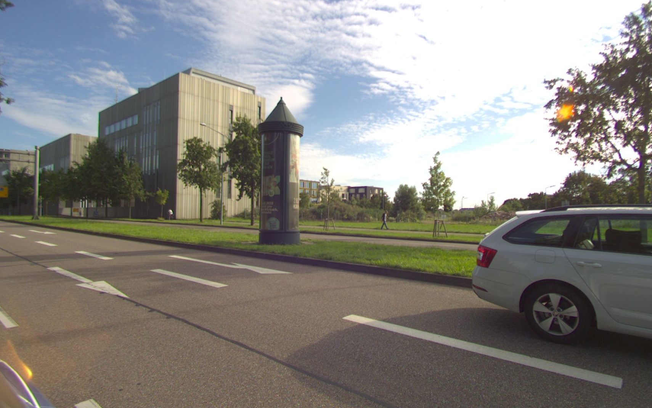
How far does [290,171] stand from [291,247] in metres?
3.26

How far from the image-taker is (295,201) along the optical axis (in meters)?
14.0

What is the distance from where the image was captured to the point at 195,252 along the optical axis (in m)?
12.9

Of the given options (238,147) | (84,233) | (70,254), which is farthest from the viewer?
(238,147)

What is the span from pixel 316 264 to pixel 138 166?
57142 millimetres

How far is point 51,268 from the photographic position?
9691 mm

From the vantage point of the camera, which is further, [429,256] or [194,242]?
[194,242]

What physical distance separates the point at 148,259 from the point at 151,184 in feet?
206

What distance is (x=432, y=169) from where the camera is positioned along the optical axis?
2387 centimetres

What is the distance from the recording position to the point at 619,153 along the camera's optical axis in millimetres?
18040

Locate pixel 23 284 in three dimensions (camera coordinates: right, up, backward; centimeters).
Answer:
(-603, -155, -764)

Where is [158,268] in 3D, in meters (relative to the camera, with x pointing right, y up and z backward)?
(-4.10, -1.53, -9.36)

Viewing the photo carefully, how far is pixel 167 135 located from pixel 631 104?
6295 cm

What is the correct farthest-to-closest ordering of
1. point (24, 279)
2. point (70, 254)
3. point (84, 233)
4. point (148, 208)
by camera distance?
point (148, 208), point (84, 233), point (70, 254), point (24, 279)

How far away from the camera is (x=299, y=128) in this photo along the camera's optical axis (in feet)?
45.8

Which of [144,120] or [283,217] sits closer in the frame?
[283,217]

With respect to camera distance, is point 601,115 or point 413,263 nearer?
point 413,263

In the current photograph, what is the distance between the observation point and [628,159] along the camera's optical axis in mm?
19409

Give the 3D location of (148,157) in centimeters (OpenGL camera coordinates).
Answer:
(-3227, 823, -6941)

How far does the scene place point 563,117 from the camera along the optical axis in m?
19.3

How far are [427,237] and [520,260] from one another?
22.2 metres

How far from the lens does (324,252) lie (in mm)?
10133

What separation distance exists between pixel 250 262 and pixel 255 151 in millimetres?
25415
